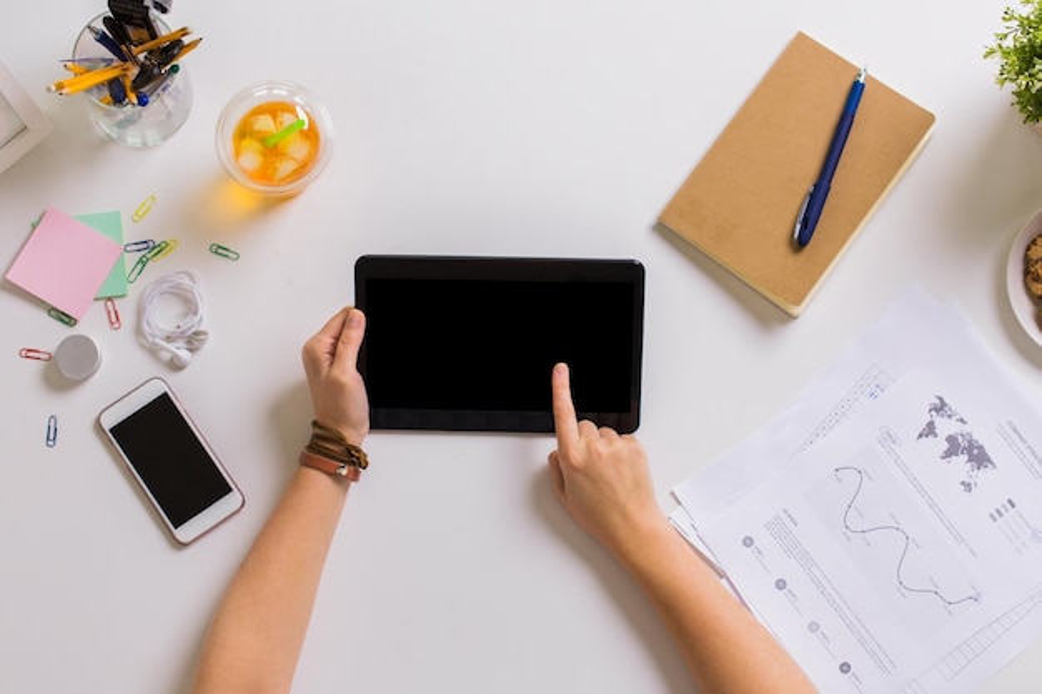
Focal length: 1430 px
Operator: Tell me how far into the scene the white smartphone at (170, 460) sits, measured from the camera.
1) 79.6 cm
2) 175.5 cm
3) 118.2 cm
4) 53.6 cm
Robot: 3) 118.2 cm
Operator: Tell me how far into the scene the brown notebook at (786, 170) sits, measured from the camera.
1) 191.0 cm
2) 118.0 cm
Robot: 2) 118.0 cm
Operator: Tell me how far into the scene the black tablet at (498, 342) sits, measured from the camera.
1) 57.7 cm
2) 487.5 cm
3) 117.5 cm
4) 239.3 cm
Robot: 3) 117.5 cm
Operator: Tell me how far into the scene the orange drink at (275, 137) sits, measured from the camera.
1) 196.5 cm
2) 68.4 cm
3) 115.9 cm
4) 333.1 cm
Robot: 3) 115.9 cm
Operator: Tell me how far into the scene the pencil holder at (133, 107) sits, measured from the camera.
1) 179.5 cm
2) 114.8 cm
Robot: 2) 114.8 cm
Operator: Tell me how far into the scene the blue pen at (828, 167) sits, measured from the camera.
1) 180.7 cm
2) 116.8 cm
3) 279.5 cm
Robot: 2) 116.8 cm
